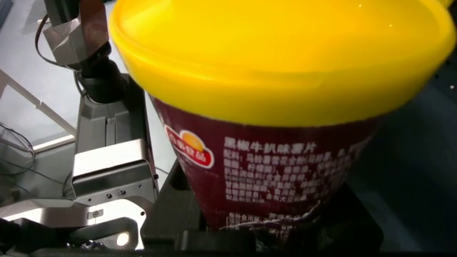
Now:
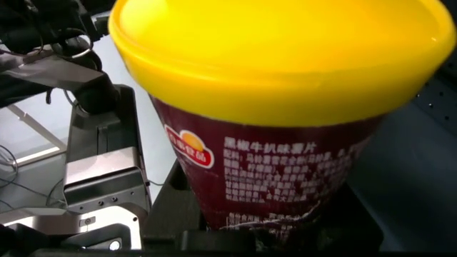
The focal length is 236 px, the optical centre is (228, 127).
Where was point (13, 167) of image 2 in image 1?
[31, 153]
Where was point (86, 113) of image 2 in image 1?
[94, 102]
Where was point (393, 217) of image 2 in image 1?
[424, 226]
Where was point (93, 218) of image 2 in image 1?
[101, 210]
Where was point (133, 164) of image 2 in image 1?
[141, 157]
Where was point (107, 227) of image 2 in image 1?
[114, 220]
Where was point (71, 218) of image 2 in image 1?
[79, 210]
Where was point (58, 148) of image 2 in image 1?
[73, 136]
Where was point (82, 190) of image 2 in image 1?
[90, 183]
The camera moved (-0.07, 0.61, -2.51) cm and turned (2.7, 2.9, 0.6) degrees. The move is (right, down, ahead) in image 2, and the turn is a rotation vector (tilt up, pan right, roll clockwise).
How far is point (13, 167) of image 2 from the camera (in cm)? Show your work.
Match in image 1: (31, 153)
Lens distortion: small
With the camera's turn undone = (31, 153) rotated by (-2.7, -2.9, -0.6) degrees = (9, 168)
Disparity in x = 9 - 13 = -4 px, too small to triangulate
Depth by eye ≈ 153.7 cm
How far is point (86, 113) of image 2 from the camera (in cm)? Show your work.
Match in image 1: (94, 102)
Lens distortion: small
With the camera's turn undone = (94, 102) rotated by (-2.7, -2.9, -0.6) degrees = (78, 114)
Disparity in x = 78 - 86 = -8 px, too small to triangulate
Depth by eye ≈ 52.9 cm
